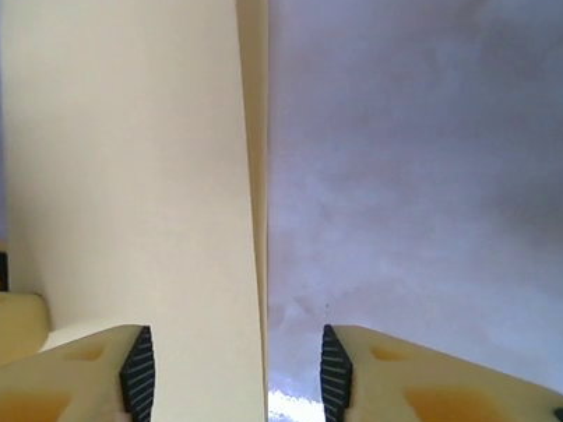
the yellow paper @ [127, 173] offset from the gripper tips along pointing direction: 73 mm
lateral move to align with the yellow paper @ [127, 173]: left 32 mm
